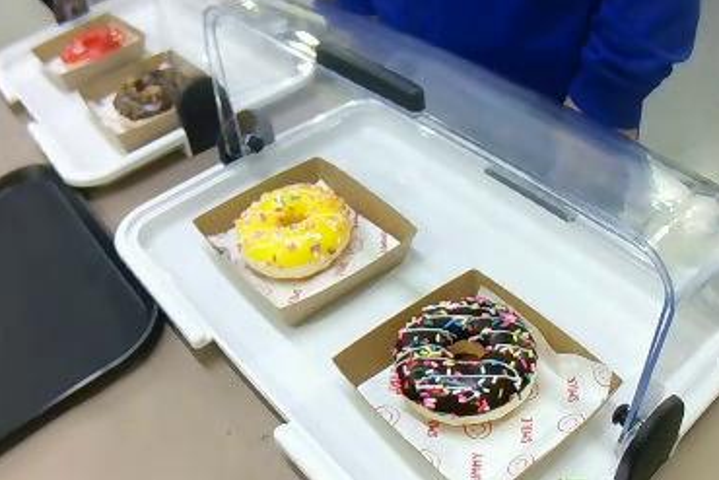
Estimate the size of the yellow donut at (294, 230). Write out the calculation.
Real size ~ 9.1 cm
Edge pixels: (238, 232), (350, 232)
Apparent size = 350 - 238 = 112 px
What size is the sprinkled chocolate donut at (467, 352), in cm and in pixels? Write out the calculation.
Real size ~ 9.1 cm
Edge pixels: (395, 374), (534, 348)
Apparent size = sqrt((534 - 395)**2 + (374 - 348)**2) = 141 px
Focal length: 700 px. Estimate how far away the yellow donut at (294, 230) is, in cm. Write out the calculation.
Distance = focal length * real size / apparent size = 700 * 9.1 / 112 = 56.9 cm
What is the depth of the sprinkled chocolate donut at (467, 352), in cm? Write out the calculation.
Distance = focal length * real size / apparent size = 700 * 9.1 / 141 = 45.2 cm
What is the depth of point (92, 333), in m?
0.526
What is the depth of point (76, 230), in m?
0.618
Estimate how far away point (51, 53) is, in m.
0.890
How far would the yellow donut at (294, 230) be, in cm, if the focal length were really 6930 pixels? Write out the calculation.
Distance = focal length * real size / apparent size = 6930 * 9.1 / 112 = 563.1 cm
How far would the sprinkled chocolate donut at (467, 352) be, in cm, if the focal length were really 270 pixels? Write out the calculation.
Distance = focal length * real size / apparent size = 270 * 9.1 / 141 = 17.4 cm
